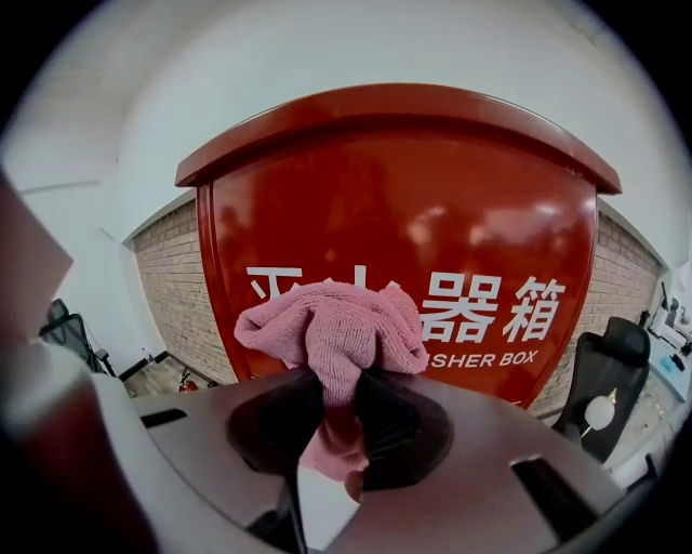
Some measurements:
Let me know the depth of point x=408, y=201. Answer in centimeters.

7.1 centimeters

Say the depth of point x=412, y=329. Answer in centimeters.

8.5 centimeters

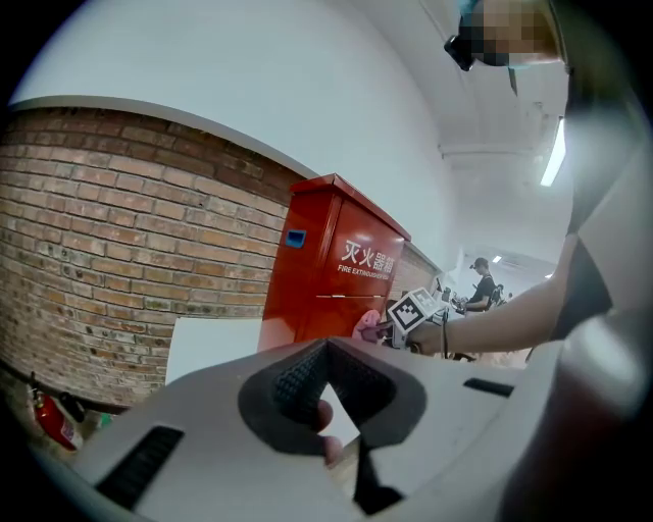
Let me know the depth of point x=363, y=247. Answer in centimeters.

34.2 centimeters

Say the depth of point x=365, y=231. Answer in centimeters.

33.6 centimeters

